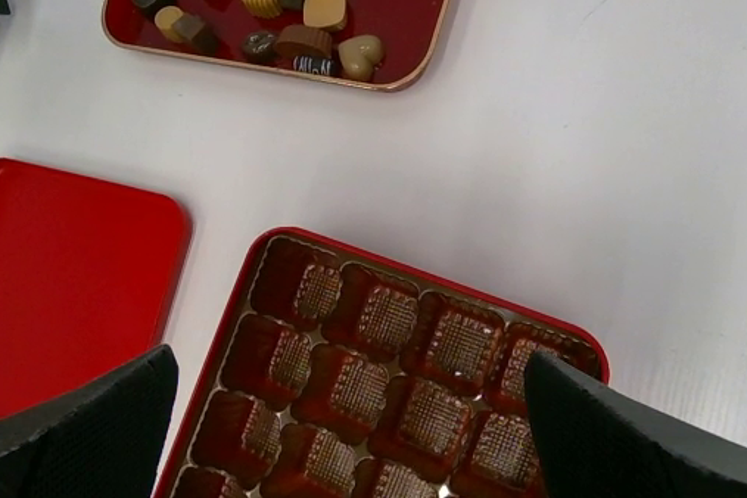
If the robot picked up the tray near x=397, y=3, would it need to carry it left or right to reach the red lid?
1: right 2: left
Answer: 2
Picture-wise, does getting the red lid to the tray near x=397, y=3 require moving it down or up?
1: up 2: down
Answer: 1
